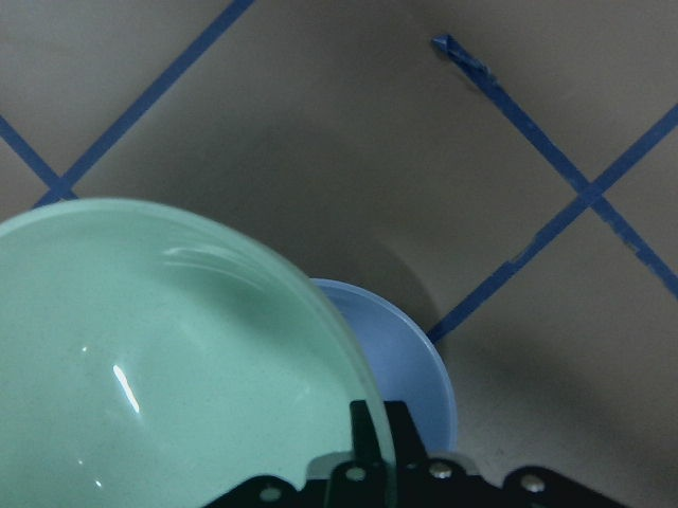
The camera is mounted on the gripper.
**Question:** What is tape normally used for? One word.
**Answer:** Sticking

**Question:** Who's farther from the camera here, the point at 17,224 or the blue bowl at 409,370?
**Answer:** blue bowl at 409,370

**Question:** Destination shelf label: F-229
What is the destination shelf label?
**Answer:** The destination shelf label is F-229.

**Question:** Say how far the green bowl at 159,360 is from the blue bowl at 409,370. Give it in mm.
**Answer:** 187

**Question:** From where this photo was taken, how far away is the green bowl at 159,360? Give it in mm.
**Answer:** 183

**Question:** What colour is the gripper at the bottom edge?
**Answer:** The gripper is black.

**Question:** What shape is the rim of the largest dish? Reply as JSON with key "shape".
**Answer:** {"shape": "round"}

